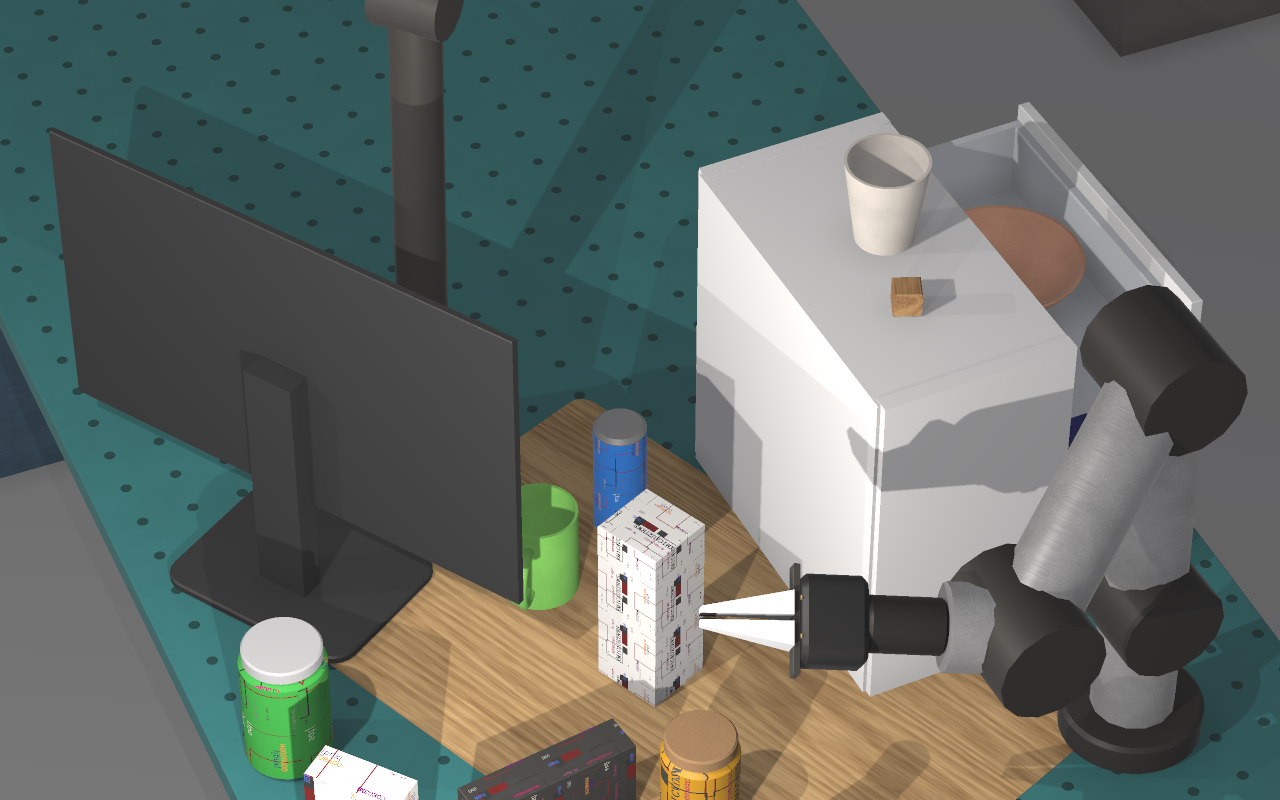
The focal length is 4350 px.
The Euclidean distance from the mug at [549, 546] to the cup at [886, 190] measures 0.5 m.
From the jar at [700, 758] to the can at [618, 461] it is 0.4 m.
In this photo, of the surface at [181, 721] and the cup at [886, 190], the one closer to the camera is the cup at [886, 190].
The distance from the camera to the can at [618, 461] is 4.2 m.
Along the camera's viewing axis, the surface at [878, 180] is 4.1 m out.
